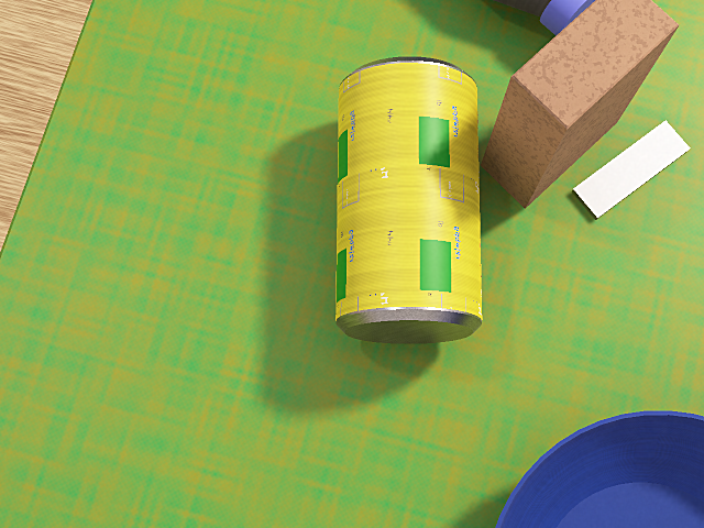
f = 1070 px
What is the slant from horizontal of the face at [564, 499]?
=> 44 degrees
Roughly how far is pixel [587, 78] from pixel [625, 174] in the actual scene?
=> 112mm
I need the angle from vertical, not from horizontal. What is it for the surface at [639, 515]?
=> 90 degrees
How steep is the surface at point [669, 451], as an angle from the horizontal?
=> 49 degrees
